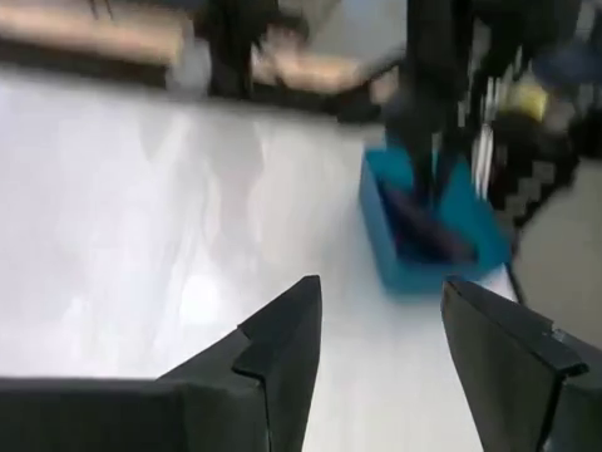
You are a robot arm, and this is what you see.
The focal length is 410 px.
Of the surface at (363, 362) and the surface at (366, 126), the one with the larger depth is the surface at (366, 126).
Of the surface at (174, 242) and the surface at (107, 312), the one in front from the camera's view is the surface at (107, 312).
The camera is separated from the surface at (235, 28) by 514 mm.
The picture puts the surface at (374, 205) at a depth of 456 mm.
